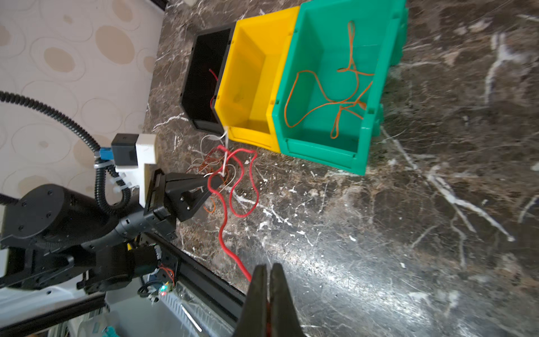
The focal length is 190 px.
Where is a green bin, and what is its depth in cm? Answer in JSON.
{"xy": [319, 53], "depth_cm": 29.0}
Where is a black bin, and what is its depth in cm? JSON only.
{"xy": [212, 41], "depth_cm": 37.9}
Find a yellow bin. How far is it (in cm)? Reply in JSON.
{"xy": [262, 34], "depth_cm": 31.0}
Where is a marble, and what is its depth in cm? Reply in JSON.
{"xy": [405, 248], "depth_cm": 21.9}
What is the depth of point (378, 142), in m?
0.246
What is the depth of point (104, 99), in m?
0.612
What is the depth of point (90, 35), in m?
0.571
